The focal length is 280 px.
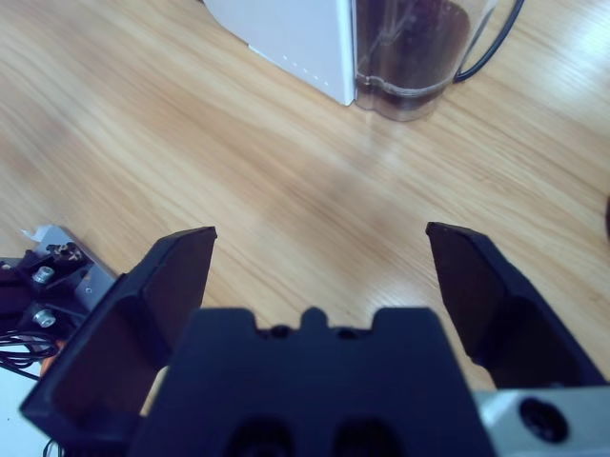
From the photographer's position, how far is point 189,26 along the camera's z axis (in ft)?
0.973

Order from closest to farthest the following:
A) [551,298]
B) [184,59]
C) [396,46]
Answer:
[396,46]
[551,298]
[184,59]

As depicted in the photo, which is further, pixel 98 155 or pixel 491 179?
pixel 98 155

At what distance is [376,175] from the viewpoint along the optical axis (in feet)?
0.835

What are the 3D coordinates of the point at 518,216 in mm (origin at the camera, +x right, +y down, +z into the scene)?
(170, -21, 234)

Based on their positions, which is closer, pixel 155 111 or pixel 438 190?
pixel 438 190

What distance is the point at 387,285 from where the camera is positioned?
24.6cm

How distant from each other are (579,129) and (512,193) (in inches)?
3.09

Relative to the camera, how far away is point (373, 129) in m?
0.258

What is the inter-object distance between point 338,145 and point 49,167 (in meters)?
0.324

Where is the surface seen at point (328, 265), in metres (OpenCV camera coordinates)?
(0.014, 0.021, 0.255)

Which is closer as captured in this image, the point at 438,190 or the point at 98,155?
the point at 438,190

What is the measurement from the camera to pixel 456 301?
98 millimetres

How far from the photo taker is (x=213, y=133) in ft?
0.926

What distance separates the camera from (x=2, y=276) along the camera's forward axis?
0.767ft

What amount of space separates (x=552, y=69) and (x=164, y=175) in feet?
1.214

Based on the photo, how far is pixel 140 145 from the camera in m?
0.294

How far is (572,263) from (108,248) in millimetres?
425

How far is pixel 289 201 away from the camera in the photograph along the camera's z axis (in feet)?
0.870

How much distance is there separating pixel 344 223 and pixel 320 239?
1.03 inches

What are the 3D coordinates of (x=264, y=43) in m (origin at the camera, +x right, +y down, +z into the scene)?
(-0.044, -0.181, 0.256)

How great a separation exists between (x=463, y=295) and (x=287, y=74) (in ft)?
0.875

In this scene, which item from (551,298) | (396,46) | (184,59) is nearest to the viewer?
(396,46)
